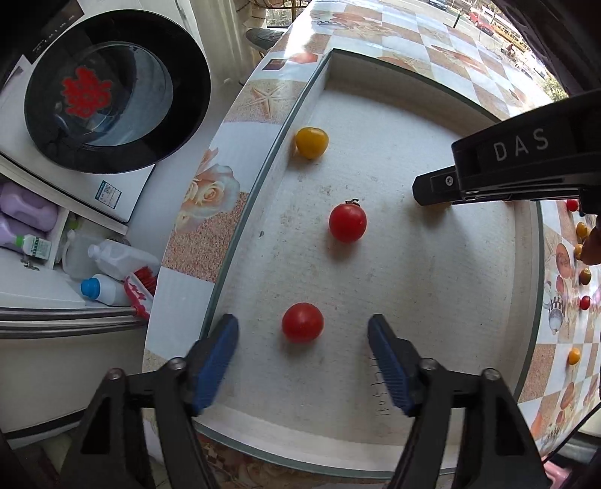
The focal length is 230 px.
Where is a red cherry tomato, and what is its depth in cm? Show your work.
Pixel: (303, 319)
Edges: (281, 322), (323, 322)
Apparent size = 323 - 281 = 42 px
Real size ≈ 2.1 cm
Distance from the camera = focal length × real size / apparent size = 230 × 2.1 / 42 = 11.5 cm
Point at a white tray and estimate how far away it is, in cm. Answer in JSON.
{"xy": [453, 277], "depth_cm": 13.1}
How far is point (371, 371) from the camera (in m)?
0.121
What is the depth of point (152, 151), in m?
0.481
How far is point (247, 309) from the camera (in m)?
0.131
